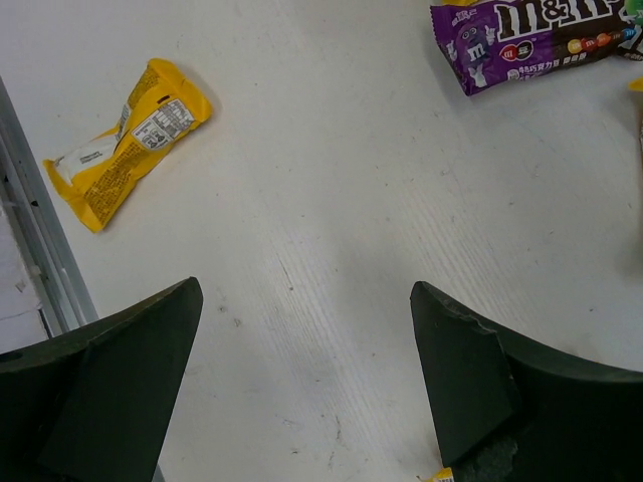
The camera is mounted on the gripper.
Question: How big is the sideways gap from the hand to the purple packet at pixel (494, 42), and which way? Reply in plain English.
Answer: I'd say 10.8 cm to the right.

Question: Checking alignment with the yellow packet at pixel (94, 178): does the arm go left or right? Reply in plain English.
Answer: For the yellow packet at pixel (94, 178), it's left.

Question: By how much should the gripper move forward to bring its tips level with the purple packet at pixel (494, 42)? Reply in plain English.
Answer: Roughly 15.9 cm ahead of the tips.

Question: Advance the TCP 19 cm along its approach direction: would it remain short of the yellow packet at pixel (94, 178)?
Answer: No.

